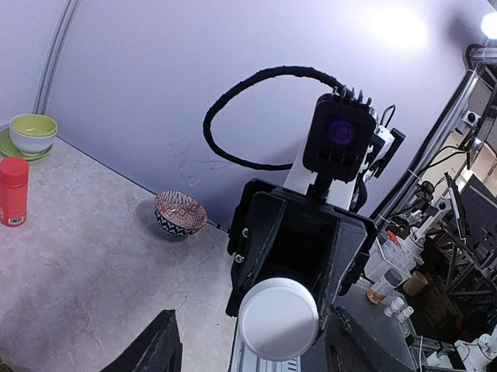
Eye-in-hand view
distance from fingertips to the white cap at (278, 317) (mm):
11
fingertip advance needed to reach the red-orange bottle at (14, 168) (mm):
223
required lateral move for the red-orange bottle:
left
